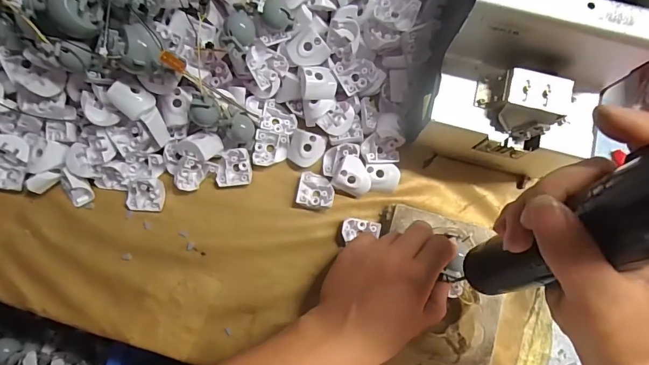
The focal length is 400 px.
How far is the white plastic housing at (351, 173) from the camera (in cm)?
35.1
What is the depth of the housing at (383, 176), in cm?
36.2
